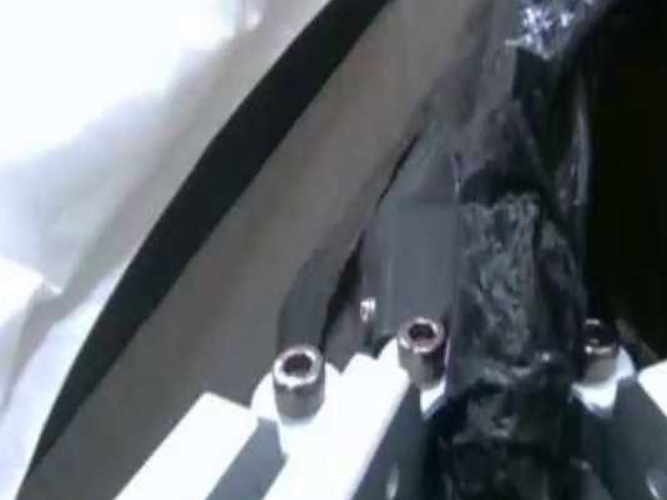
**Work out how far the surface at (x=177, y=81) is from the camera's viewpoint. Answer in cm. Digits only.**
33.1

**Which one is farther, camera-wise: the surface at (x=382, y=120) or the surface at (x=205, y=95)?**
surface at (x=382, y=120)

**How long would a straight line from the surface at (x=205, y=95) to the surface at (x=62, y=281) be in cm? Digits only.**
10.8

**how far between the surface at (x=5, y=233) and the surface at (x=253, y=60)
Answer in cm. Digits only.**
16.9

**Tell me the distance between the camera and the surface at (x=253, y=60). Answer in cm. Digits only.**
39.2

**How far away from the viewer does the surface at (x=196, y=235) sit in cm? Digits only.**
44.8

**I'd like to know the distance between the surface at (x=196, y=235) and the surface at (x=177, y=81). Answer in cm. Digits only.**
13.1

